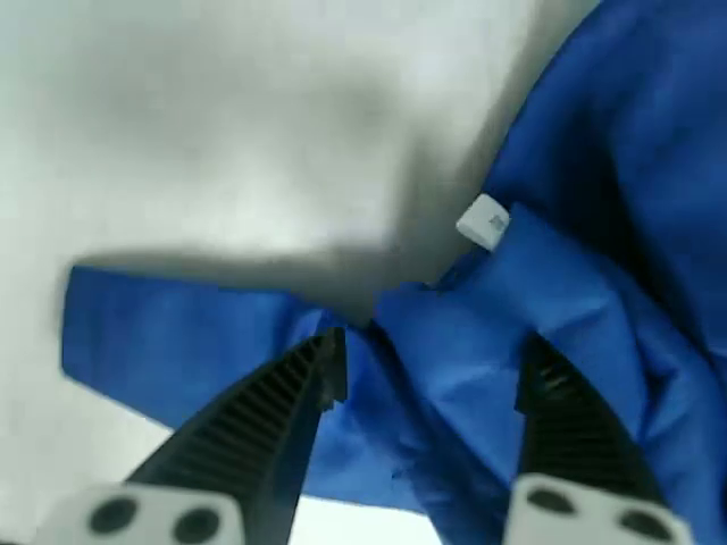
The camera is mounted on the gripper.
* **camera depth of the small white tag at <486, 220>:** 15.1 centimetres.
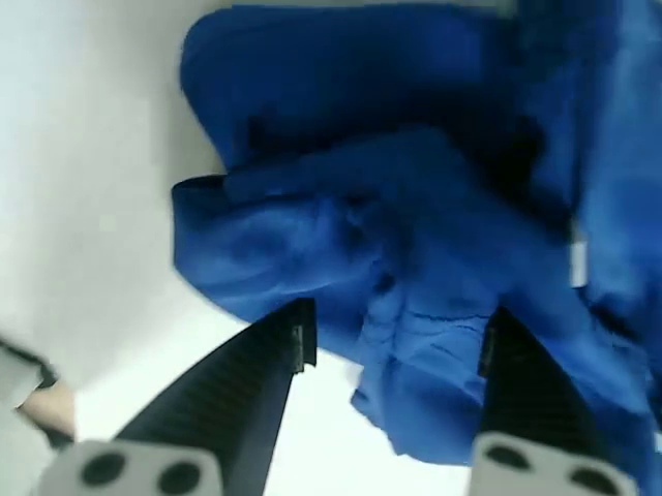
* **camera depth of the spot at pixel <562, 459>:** 7.5 centimetres.
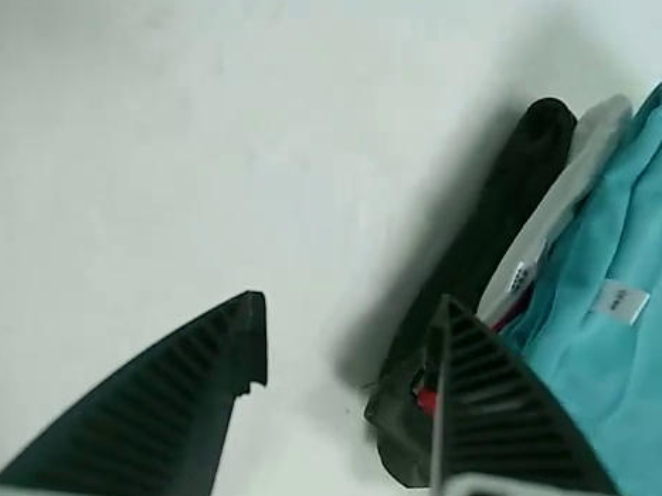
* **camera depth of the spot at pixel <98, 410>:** 9.7 centimetres.
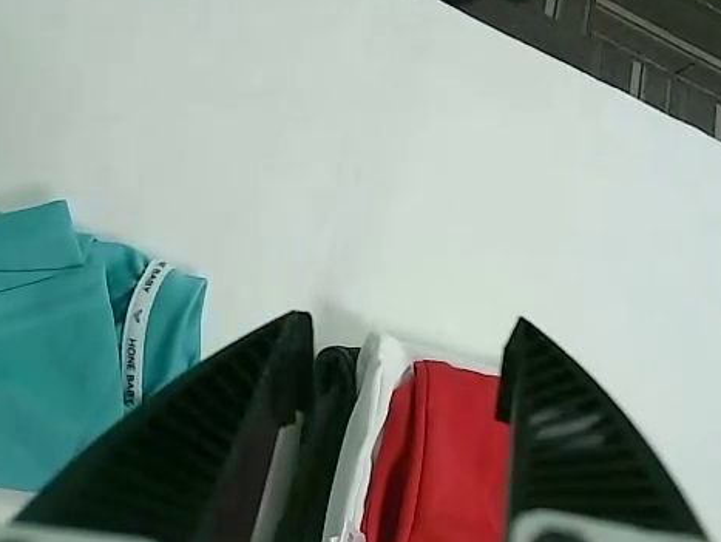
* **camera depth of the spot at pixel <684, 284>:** 43.7 centimetres.
